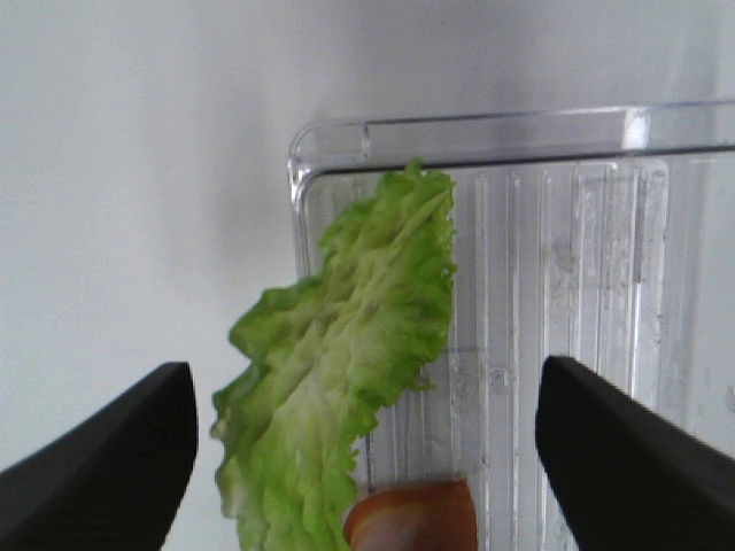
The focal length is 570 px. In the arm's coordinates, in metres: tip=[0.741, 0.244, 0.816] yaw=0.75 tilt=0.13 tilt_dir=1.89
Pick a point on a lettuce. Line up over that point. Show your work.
Lettuce: pixel (335, 343)
Where the gripper would land: (354, 326)
Error right in the picture ≈ -0.006 m
Error up in the picture ≈ -0.003 m
Picture right, in the arm's axes = (cos(yaw), sin(yaw)) = (cos(0.75), sin(0.75)) = (0.732, 0.682)
Picture up, in the arm's axes = (-sin(yaw), cos(yaw)) = (-0.682, 0.732)
Move = error right * picture right + error up * picture up = -0.006 * (0.732, 0.682) + (-0.003) * (-0.682, 0.732) = (-0.002, -0.006) m
New position = tip + move = (0.741, 0.244) + (-0.002, -0.006) = (0.739, 0.238) m
Length of the move = sqrt((-0.002)^2 + (-0.006)^2) = 0.006 m
Lined up before moving (within 0.02 m)? 0.006 < 0.02, so yes
